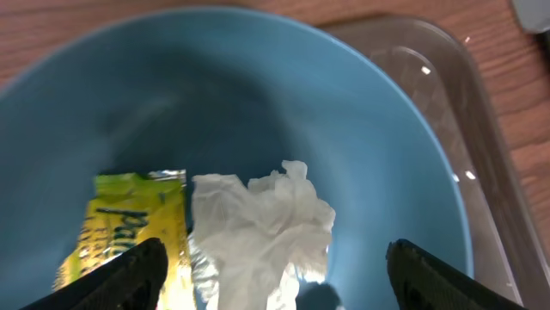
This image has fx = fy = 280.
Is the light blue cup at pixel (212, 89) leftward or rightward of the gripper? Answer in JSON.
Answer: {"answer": "left"}
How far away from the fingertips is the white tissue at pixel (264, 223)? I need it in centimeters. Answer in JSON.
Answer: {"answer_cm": 3}
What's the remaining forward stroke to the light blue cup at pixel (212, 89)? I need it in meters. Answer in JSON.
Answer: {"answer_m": 0.08}
